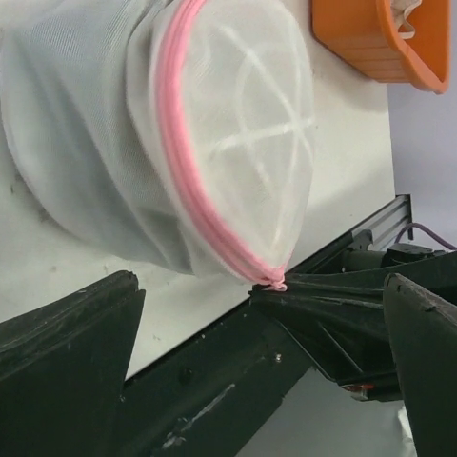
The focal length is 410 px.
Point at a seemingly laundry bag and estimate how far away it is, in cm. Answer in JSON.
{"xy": [159, 114], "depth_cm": 16.0}
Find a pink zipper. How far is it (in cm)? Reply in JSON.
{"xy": [224, 242], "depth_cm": 18.6}
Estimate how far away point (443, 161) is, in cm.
75.0
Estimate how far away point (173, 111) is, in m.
0.159
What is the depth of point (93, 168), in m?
0.202
